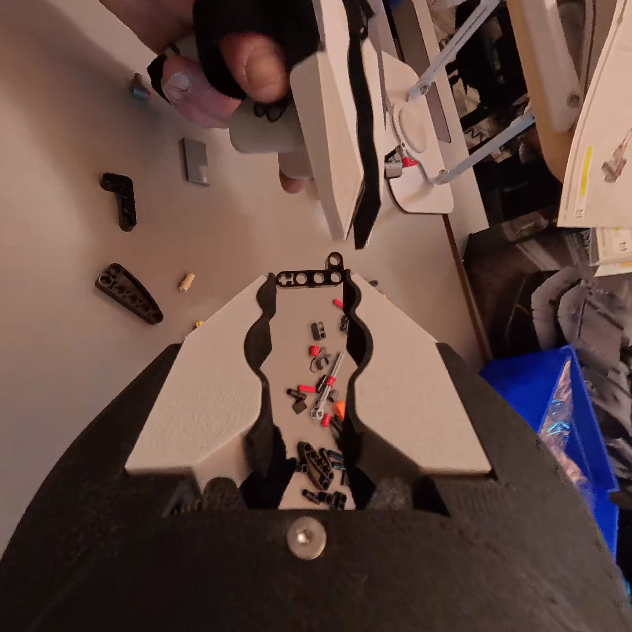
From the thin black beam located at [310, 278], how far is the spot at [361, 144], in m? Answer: 0.070 m
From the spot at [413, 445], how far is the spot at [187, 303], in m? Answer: 0.179 m
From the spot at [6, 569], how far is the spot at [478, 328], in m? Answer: 0.533 m
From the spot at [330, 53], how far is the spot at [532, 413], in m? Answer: 0.346 m
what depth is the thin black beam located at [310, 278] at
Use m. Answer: 0.150 m
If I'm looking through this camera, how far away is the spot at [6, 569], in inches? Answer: 1.9 in
